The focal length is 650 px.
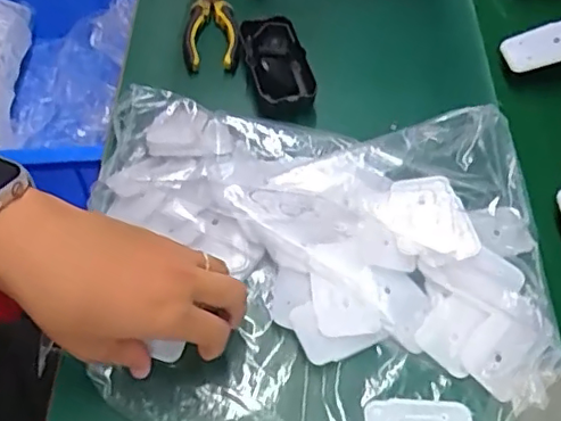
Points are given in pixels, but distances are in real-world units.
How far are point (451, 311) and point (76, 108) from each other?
61.4 cm

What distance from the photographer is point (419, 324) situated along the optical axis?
45.4 centimetres

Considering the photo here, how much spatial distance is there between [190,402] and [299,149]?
0.713ft

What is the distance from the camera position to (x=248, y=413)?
422 millimetres

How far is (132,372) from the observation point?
42.6 cm

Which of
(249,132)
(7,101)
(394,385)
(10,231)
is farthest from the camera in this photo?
(7,101)

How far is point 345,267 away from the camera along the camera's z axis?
0.46 meters

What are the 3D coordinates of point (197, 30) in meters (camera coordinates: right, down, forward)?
(-0.079, -0.172, 0.620)

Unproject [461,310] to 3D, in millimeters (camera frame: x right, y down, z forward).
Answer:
(126, 69, 453)

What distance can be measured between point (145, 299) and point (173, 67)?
0.32 metres

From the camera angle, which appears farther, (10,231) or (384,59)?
(384,59)

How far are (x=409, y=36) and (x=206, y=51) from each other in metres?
0.22

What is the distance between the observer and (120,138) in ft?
1.78

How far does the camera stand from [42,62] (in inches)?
38.05

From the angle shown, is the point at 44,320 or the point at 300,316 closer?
the point at 44,320

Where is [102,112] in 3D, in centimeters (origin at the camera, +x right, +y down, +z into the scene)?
(-23.2, -12.8, 84.3)

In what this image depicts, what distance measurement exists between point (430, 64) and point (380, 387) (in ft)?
1.26

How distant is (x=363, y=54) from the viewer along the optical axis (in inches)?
28.06

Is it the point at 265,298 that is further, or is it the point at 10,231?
the point at 265,298

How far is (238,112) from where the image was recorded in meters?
0.55

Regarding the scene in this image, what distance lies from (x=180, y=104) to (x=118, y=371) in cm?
22.9

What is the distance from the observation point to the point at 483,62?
65.3cm

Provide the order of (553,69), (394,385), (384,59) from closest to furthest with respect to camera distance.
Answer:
(394,385) < (553,69) < (384,59)
